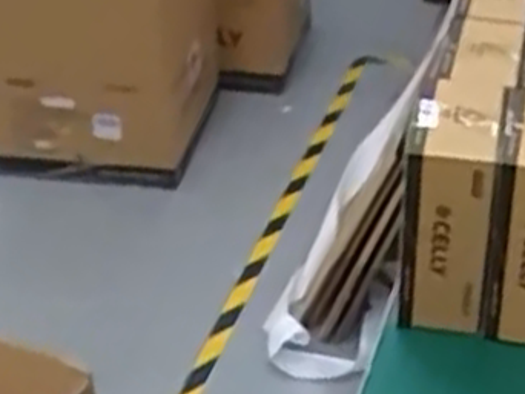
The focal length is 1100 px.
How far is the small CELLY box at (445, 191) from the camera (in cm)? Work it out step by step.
Endpoints: (458, 80), (432, 329)
True size ≈ 24.5 cm
Apparent size = √((458 - 432)² + (329 - 80)²) = 250 px
Distance = focal length × true size / apparent size = 1100 × 24.5 / 250 = 107.8 cm
